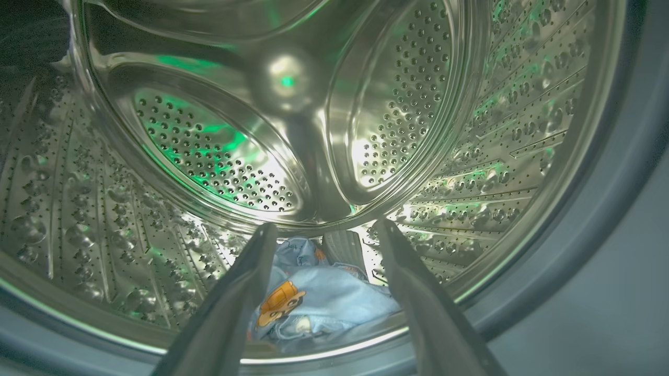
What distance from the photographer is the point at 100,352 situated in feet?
0.513

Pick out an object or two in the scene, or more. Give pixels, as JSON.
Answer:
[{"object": "light blue garment", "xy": [319, 303]}, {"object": "grey-blue gasket", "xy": [601, 209]}]
